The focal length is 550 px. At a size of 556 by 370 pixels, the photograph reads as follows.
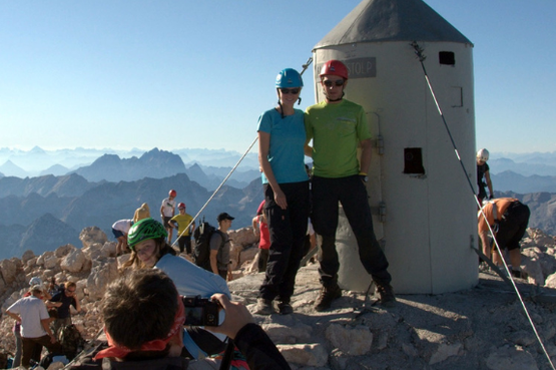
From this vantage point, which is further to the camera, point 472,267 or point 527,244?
point 527,244

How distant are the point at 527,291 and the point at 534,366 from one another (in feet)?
4.06

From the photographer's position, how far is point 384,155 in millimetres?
5791

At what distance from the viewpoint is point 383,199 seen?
5.83 m

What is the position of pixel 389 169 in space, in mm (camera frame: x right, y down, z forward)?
(1179, -158, 5782)

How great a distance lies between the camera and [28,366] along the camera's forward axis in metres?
8.18

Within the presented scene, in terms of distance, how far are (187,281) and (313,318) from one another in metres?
2.22

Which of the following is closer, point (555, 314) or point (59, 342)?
point (555, 314)

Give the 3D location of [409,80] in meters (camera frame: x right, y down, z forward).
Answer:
(1.36, -1.08, 5.69)

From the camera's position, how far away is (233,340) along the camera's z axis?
2.32 m

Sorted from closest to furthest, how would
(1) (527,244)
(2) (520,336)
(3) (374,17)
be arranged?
(2) (520,336) → (3) (374,17) → (1) (527,244)

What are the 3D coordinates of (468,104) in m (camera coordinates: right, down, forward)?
(2.08, -0.87, 5.97)

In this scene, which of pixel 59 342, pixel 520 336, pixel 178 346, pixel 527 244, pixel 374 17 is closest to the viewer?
pixel 178 346

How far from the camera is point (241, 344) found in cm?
226

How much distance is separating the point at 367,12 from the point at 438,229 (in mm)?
2462

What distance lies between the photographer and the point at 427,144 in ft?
18.8

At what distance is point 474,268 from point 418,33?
2.64 meters

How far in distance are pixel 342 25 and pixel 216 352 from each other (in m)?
4.30

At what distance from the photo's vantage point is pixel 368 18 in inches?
233

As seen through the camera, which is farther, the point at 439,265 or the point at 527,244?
the point at 527,244

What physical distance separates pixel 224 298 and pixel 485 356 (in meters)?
3.36

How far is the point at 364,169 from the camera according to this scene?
545cm

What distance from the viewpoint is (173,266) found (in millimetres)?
3593
